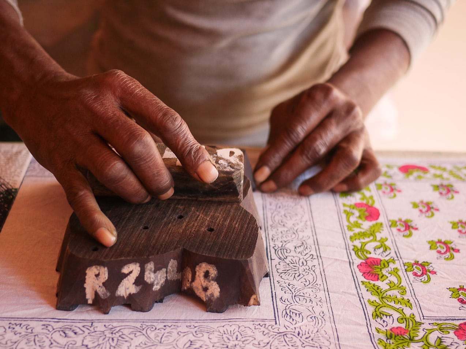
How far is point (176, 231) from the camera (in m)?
0.62
